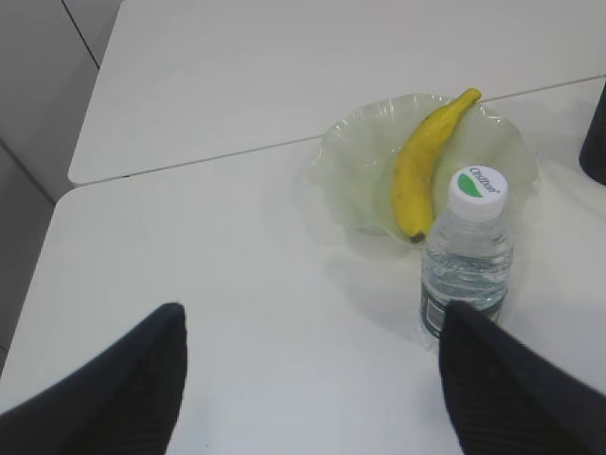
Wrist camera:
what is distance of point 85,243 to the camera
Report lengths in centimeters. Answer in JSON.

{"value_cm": 54.2}

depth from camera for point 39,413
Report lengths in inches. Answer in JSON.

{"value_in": 2.8}

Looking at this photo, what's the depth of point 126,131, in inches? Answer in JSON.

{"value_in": 27.0}

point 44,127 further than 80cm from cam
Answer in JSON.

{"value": true}

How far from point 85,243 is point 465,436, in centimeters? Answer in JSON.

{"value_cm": 52.5}

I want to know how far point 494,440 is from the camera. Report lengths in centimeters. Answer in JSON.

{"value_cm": 8.9}

